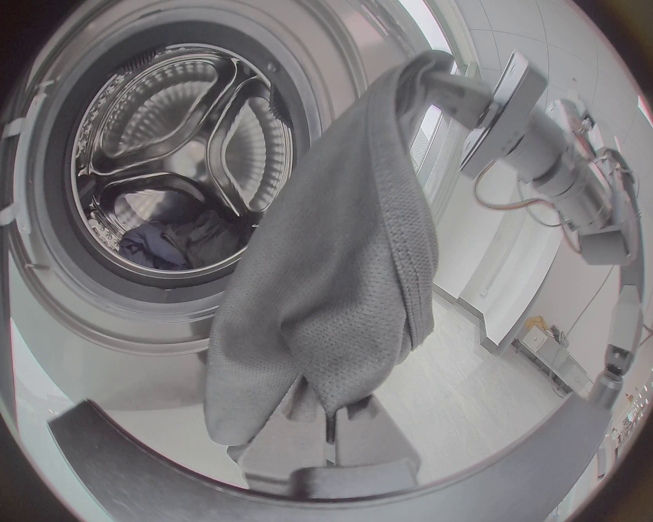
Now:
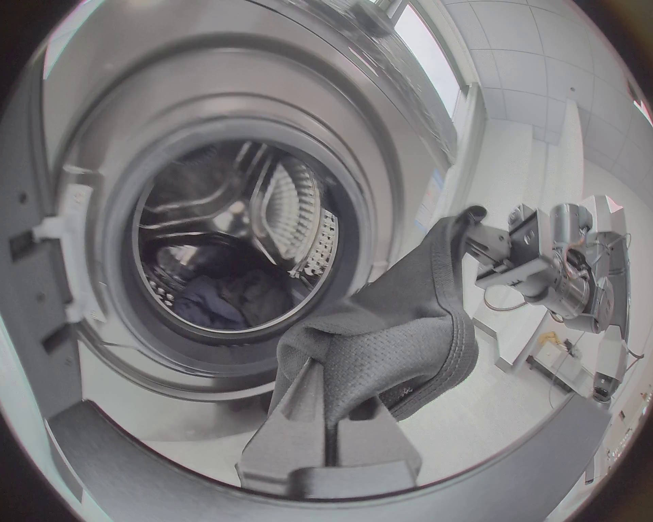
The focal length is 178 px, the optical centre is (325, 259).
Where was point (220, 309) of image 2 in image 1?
[161, 250]
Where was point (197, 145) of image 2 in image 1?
moved
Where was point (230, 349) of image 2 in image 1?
[162, 291]
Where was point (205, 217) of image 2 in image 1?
[160, 157]
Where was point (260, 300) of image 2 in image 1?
[209, 244]
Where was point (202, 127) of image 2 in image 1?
moved
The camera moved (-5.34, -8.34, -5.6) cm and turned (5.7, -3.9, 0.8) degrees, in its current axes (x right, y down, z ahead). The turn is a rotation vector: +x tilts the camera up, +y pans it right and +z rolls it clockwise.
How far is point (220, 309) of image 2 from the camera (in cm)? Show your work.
Same point in image 1: (161, 250)
Lens distortion: too large to triangulate
Depth ≈ 31.3 cm
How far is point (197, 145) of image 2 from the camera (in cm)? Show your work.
Same point in image 1: it moved, so can't triangulate
Depth ≈ 10.2 cm
